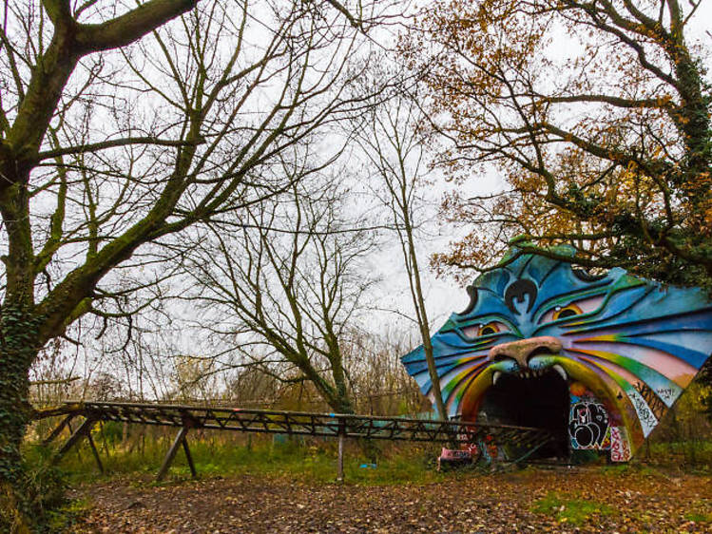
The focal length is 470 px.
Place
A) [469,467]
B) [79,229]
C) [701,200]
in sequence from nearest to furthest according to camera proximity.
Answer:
[79,229], [701,200], [469,467]

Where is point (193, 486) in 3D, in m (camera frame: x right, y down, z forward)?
(-3.13, 4.25, 9.06)

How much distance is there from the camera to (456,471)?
1207 cm

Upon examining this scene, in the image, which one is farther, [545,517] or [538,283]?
[538,283]

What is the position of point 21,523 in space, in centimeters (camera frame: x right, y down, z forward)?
(-327, 250, 459)

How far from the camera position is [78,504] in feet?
21.1

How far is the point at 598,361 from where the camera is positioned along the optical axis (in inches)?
456

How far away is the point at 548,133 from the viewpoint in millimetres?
11011

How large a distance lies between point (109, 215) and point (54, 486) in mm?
3305

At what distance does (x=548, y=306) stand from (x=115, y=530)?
1108 cm

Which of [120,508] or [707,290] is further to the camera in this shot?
[707,290]

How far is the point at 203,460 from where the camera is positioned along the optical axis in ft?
45.9

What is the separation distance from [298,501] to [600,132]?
9.05 m

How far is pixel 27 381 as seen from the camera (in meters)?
5.88

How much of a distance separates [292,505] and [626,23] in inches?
514

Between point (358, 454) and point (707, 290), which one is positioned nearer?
point (707, 290)

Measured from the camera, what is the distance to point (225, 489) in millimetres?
8721

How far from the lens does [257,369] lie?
1492 cm

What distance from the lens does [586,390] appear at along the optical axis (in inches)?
467

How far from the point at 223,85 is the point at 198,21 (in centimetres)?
102

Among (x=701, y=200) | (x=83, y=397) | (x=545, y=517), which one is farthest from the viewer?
(x=83, y=397)

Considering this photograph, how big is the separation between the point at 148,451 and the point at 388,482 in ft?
26.3

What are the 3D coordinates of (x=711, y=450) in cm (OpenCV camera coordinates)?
(976, 505, 1287)
